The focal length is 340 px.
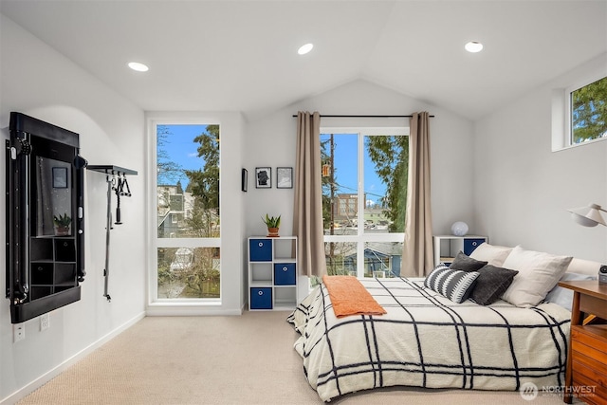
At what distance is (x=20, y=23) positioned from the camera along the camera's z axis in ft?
7.12

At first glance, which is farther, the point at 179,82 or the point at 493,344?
the point at 179,82

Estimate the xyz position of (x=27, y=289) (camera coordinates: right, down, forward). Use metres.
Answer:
(-1.72, 0.54, 2.10)

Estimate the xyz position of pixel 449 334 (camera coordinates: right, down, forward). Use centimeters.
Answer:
(98, 89, 228)

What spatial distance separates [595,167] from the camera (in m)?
2.74

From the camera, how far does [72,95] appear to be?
2693mm

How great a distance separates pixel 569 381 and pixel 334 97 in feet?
12.1

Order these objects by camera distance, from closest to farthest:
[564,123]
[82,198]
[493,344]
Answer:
[493,344], [82,198], [564,123]

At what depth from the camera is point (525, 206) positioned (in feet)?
11.6

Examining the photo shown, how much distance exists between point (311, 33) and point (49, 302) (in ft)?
9.32

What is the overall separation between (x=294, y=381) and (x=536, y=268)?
203cm

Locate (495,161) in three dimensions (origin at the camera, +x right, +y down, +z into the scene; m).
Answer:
(2.33, -0.49, 4.09)

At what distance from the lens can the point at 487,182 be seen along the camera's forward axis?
4262mm

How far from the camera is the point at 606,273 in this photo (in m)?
2.14

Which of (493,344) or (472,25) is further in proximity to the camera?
(472,25)

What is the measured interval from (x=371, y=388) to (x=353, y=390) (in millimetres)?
142

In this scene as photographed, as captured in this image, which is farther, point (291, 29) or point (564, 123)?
point (564, 123)

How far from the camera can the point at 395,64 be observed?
3877mm

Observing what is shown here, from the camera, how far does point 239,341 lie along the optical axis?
3.16 m

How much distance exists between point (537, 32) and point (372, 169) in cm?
228

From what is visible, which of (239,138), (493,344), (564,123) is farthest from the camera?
(239,138)

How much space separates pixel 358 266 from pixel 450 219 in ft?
4.55

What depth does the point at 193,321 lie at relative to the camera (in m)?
3.79
